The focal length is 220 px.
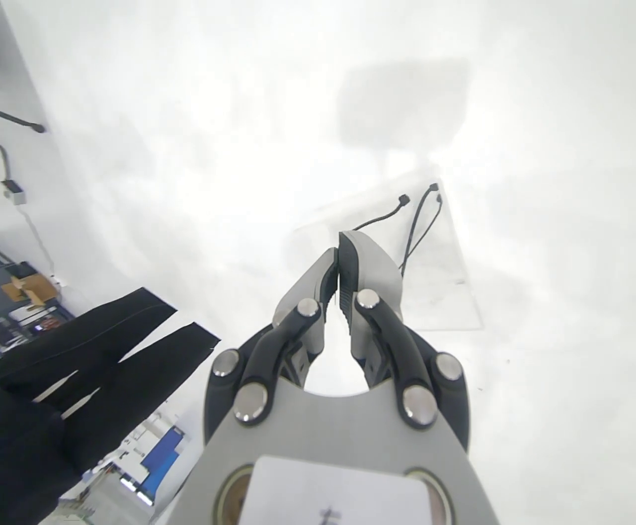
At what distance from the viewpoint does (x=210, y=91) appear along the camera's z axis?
164 millimetres

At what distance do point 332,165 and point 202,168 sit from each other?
0.418 ft

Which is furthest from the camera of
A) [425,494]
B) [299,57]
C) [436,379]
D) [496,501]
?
[496,501]

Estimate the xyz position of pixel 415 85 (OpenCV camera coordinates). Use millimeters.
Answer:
(42, -87, 120)

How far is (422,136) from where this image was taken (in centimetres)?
12.9

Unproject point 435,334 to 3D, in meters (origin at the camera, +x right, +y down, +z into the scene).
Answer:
(0.086, 0.078, 0.192)

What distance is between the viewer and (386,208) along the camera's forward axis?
0.157m

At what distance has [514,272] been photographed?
14.5cm

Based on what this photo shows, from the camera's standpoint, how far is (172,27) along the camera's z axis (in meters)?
0.152

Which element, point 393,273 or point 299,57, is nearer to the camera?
point 393,273

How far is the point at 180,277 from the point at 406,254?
0.304 m

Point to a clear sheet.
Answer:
(447, 304)

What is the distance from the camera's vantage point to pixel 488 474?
0.849 feet

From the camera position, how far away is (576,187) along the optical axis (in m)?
0.115

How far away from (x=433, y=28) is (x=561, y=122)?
0.077 m

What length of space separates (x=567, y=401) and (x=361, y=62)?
0.943ft

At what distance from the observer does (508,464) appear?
23.6 cm

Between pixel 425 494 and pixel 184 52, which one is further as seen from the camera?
pixel 184 52
